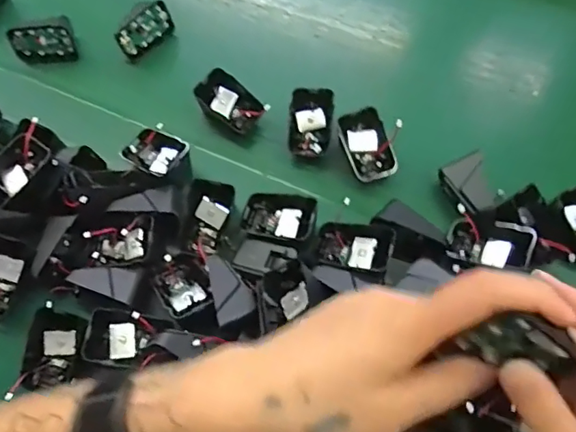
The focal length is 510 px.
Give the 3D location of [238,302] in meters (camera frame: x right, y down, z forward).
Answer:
(-0.041, 0.072, 0.419)

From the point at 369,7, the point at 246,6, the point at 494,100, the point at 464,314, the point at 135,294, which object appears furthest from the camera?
the point at 369,7

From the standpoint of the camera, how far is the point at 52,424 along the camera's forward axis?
0.262 metres

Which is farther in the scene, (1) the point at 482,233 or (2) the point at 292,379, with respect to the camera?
(1) the point at 482,233

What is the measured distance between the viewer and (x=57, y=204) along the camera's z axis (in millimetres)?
470

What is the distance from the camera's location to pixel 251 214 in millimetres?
474

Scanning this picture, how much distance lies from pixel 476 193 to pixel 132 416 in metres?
0.350

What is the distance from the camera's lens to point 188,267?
46.1 cm

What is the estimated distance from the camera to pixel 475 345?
9.67 inches

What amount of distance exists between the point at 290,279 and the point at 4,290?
0.858 ft

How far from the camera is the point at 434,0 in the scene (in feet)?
3.466

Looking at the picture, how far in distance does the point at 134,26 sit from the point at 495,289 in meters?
0.497

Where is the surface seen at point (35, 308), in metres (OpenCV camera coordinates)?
(-0.216, 0.079, 0.429)

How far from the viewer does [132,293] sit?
1.396ft

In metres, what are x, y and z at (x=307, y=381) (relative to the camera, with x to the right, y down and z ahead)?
(0.009, 0.074, 0.226)

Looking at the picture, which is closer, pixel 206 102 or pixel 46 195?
pixel 46 195

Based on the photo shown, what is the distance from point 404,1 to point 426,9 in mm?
51

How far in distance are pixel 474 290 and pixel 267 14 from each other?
496 mm

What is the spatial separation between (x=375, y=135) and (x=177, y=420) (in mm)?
346

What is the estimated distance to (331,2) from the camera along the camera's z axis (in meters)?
1.191

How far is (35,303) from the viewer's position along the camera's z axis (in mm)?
430

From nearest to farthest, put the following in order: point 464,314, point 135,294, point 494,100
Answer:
point 464,314, point 135,294, point 494,100

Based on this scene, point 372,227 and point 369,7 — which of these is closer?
point 372,227
